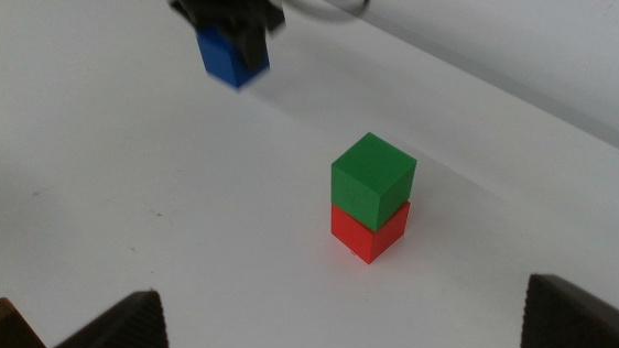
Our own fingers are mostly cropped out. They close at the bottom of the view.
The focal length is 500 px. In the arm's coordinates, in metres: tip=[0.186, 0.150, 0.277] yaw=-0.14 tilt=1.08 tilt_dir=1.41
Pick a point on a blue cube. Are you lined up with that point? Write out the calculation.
Blue cube: pixel (230, 55)
Spot straight below the gripper: below the picture
Gap right in the picture ≈ -0.098 m
Gap up in the picture ≈ 0.391 m
Picture right, in the arm's axes = (cos(yaw), sin(yaw)) = (cos(-0.14), sin(-0.14)) = (0.990, -0.140)
Picture up, in the arm's axes = (-sin(yaw), cos(yaw)) = (0.140, 0.990)
Move = gap right · picture right + gap up · picture up = -0.098 · (0.990, -0.140) + 0.391 · (0.140, 0.990) = (-0.042, 0.401) m
New position = tip + move = (0.186, 0.150) + (-0.042, 0.401) = (0.144, 0.551) m
Length of the move = √((-0.042)² + 0.401²) = 0.403 m
Lined up (within 0.02 m)? 0.403 ≥ 0.02, so no
